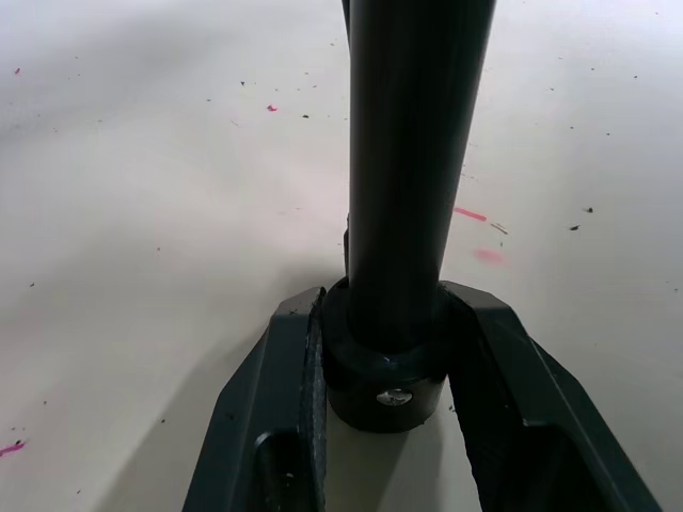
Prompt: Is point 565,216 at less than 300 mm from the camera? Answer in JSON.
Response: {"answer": true}

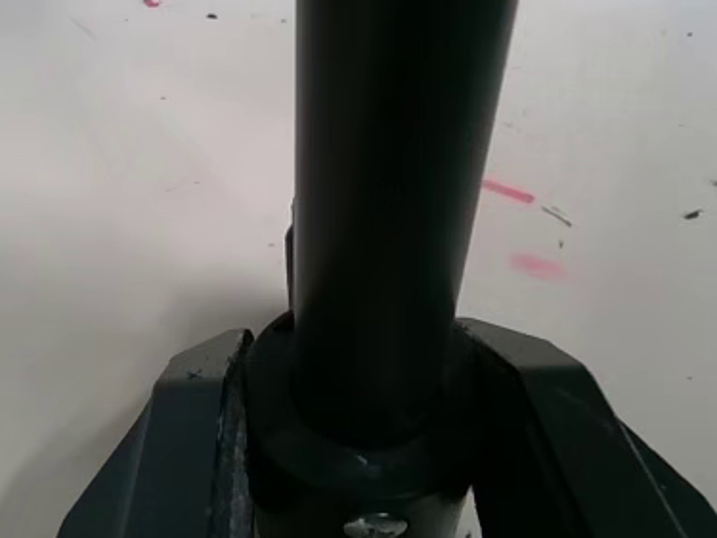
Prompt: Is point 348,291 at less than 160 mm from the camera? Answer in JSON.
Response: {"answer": true}

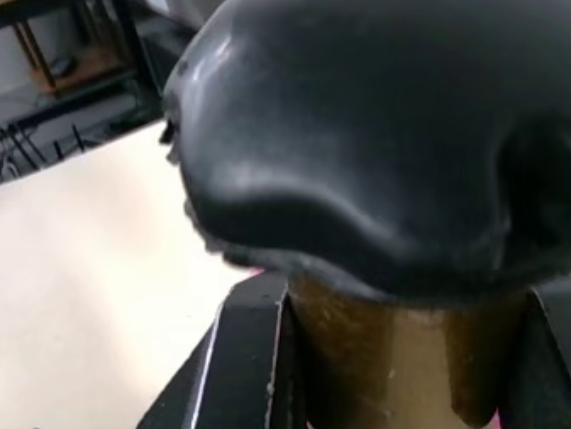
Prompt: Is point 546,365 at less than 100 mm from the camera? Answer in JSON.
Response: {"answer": true}

